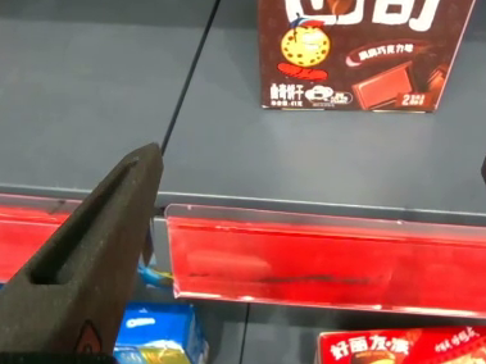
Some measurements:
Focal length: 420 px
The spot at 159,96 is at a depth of twenty-three centimetres.
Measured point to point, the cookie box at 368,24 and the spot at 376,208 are eight centimetres apart.
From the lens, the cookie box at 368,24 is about seventeen centimetres away.
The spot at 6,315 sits seven centimetres from the camera.
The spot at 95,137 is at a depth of twenty-two centimetres.
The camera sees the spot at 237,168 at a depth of twenty centimetres.
